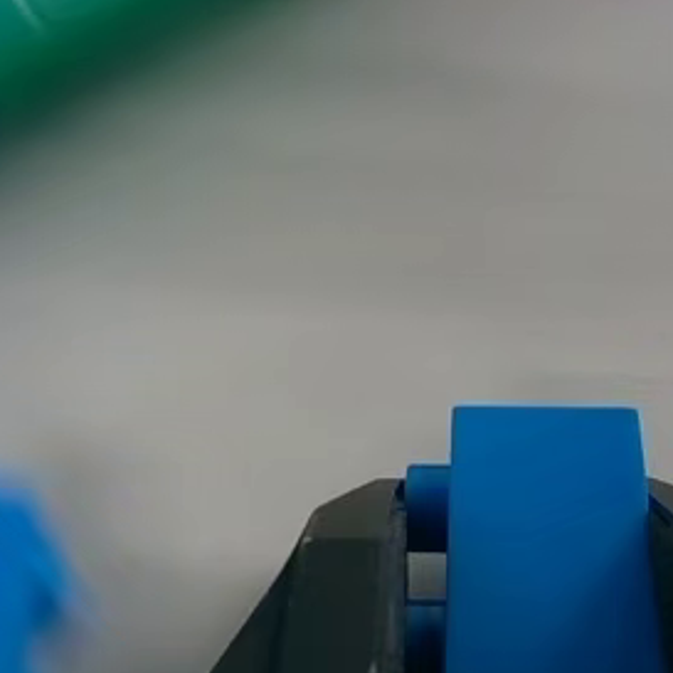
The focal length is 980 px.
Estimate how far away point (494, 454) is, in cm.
9.0
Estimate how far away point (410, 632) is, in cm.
8.5
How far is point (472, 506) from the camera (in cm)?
8.6
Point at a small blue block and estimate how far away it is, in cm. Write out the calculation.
Location: (541, 570)
Edges: (446, 584), (653, 580)
Span in the image = sqrt((653 - 446)**2 + (584 - 580)**2) = 207 px
Real span ~ 1.7 cm
Distance from the camera = focal length * real span / span in the image = 980 * 1.7 / 207 = 8.0 cm
